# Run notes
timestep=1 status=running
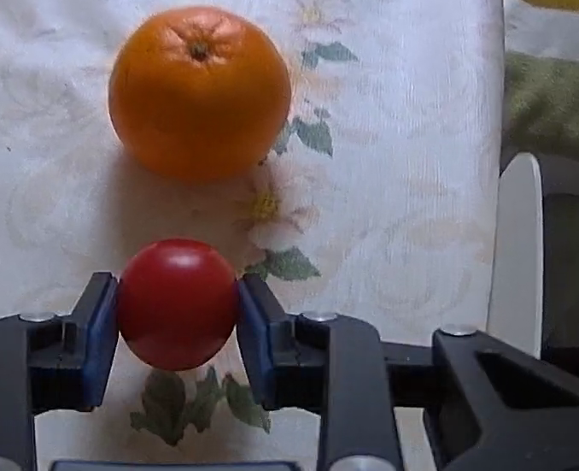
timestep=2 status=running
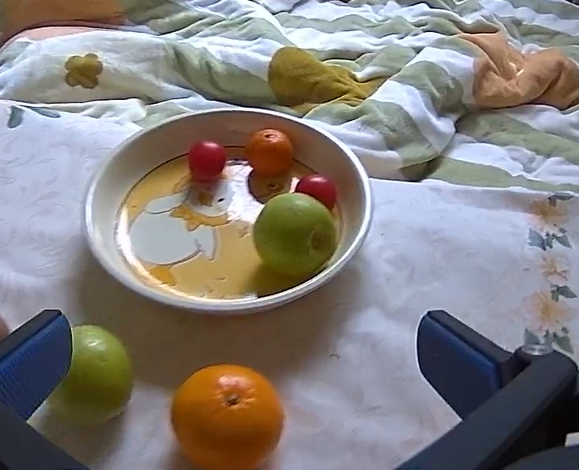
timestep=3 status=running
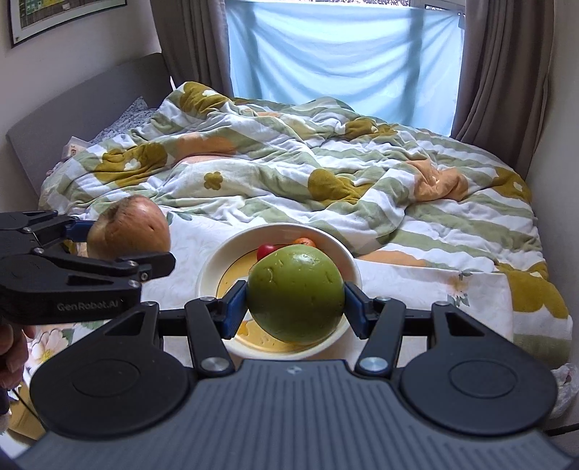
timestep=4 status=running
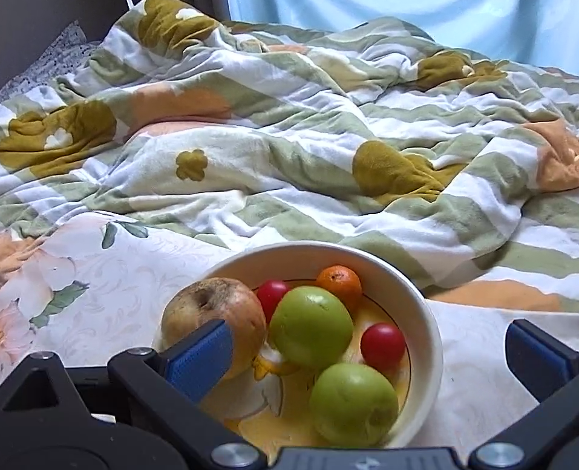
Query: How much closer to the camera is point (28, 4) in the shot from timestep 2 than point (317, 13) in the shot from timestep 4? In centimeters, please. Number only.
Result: 48.9
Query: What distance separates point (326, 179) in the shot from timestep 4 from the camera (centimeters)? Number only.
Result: 72.9
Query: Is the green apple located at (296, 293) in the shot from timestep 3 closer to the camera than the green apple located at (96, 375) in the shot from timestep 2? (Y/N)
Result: Y
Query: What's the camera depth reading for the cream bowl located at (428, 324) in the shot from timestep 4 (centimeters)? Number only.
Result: 28.1
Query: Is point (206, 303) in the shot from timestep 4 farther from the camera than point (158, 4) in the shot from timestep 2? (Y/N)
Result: N
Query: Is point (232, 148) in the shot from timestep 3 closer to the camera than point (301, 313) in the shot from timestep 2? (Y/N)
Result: N
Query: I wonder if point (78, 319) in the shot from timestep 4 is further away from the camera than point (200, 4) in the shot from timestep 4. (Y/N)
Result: N
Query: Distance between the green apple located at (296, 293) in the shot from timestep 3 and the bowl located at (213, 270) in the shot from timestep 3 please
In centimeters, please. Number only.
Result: 24.5
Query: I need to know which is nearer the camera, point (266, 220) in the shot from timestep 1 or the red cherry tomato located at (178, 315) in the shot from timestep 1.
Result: red cherry tomato located at (178, 315) in the shot from timestep 1
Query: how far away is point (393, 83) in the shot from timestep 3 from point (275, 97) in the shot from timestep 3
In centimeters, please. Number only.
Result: 69.2
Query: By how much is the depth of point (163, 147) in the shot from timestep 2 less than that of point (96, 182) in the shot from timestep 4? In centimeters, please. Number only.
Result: 43.3
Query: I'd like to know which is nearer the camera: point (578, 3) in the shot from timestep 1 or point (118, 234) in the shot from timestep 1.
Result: point (118, 234) in the shot from timestep 1
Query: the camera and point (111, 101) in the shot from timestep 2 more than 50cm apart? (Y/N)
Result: Y
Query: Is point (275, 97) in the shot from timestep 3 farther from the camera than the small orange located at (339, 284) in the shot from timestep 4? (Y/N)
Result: Y
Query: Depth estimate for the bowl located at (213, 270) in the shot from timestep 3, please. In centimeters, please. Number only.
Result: 33.3
